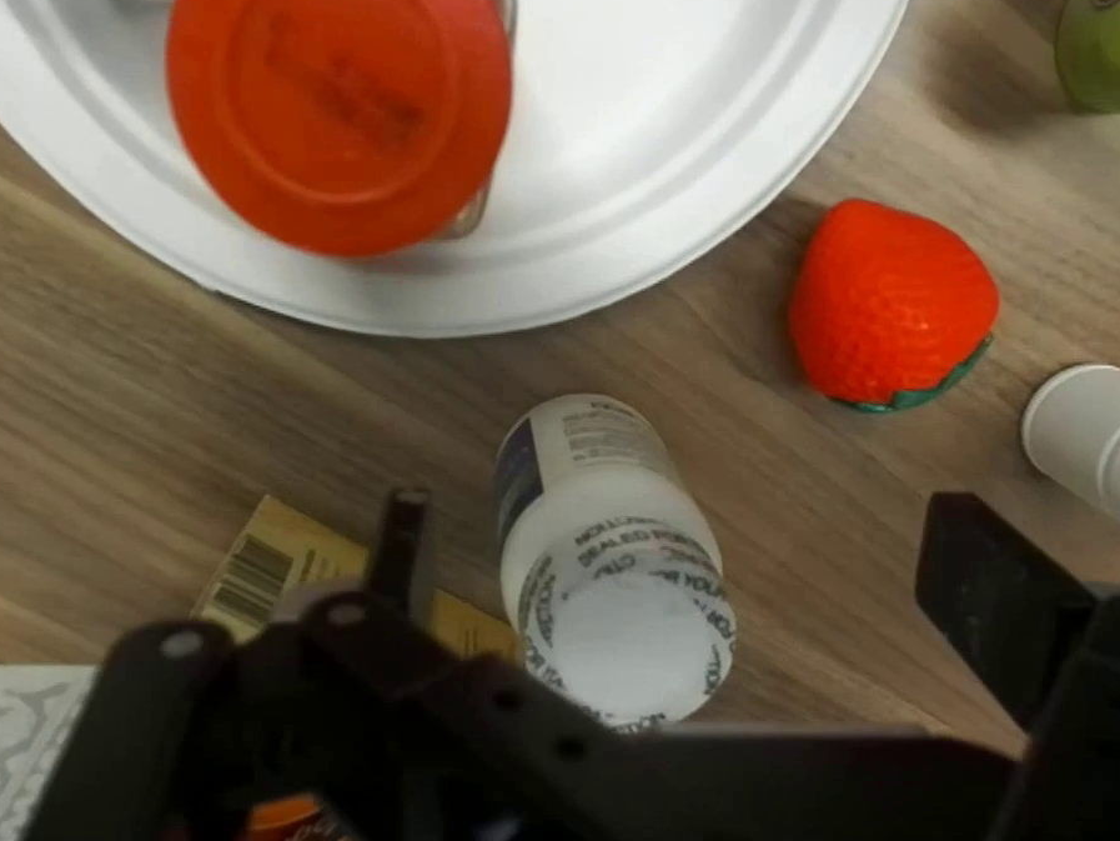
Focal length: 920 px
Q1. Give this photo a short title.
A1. Gripper above a cluttered wooden table

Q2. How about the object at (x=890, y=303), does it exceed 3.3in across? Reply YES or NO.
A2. NO

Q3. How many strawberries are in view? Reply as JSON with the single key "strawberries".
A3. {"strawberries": 1}

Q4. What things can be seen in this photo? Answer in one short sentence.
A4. There is a white plate holding a container with a red lid, a toy strawberry, a white bottle with a printed seal, a yellow box with a barcode, part of a green object, another white object at the right edge and a black gripper.

